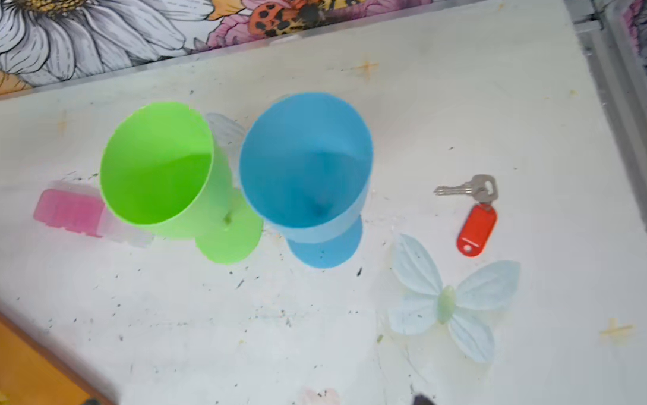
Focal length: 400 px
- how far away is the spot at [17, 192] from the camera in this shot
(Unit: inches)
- Somewhere near 17.0 inches.
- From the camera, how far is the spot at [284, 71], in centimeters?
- 44.7 centimeters.
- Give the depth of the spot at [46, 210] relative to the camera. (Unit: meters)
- Estimated at 0.402 meters.
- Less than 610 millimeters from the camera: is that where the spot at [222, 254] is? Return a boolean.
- True
